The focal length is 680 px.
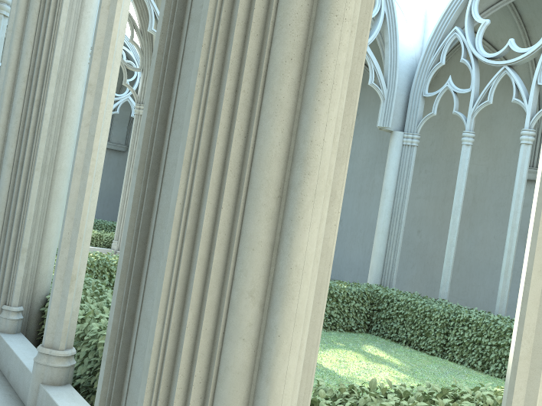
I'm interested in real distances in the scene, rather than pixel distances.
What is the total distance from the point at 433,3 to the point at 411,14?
1.39 metres

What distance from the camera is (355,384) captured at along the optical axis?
163 inches

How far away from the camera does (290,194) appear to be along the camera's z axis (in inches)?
88.6

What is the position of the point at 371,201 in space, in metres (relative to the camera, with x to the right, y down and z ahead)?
(3.09, -0.05, 21.10)

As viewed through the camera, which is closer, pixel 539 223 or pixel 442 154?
pixel 539 223

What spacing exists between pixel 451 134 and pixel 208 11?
17.3 meters

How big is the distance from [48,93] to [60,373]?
239cm

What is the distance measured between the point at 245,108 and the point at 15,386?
3.34 m

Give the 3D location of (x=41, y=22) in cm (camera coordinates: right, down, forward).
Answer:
(-191, -151, 557)

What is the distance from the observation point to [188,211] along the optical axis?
7.53ft

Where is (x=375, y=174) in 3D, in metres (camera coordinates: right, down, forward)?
(3.21, -0.87, 21.13)

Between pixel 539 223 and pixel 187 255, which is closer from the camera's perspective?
pixel 187 255

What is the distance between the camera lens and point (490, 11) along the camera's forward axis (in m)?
14.0

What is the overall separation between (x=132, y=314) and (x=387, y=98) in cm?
1176

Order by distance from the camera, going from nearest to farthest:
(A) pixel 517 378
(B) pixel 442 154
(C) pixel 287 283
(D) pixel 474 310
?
(C) pixel 287 283 < (A) pixel 517 378 < (D) pixel 474 310 < (B) pixel 442 154

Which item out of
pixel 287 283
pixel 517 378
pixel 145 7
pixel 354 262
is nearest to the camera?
pixel 287 283

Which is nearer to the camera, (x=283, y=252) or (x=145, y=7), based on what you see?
(x=283, y=252)

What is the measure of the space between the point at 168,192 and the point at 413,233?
57.3 ft

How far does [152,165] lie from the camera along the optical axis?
104 inches

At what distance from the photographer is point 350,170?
873 inches

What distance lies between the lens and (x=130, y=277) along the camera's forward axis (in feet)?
8.66

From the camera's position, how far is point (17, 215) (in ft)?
17.9

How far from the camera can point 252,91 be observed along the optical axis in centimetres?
231
